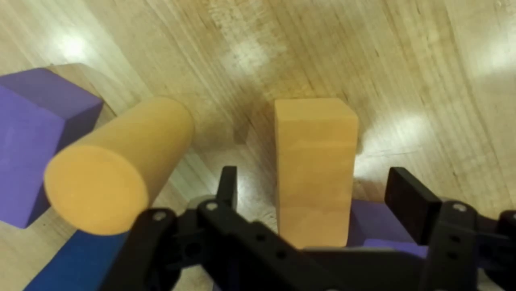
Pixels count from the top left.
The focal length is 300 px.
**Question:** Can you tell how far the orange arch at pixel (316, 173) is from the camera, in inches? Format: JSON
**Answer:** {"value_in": 5.8}

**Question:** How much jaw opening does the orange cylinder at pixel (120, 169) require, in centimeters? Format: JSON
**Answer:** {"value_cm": 3.4}

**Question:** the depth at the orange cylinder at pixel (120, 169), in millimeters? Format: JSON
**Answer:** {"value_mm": 105}

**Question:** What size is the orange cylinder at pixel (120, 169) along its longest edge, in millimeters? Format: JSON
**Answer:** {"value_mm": 81}

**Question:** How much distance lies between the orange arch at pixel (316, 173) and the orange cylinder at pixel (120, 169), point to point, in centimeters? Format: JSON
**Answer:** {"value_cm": 8.8}

